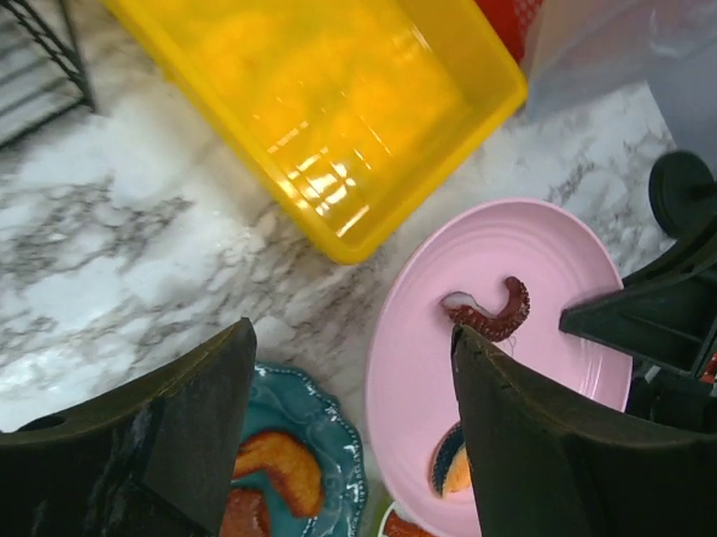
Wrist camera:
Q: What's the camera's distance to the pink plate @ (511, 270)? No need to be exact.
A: Approximately 29 centimetres.
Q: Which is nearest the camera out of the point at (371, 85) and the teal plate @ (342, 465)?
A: The teal plate @ (342, 465).
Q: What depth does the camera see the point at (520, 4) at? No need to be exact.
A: About 41 centimetres.
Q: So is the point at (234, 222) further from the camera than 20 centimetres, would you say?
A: Yes.
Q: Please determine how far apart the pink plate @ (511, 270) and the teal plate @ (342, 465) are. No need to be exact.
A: About 20 centimetres apart.
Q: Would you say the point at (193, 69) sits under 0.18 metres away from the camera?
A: No.
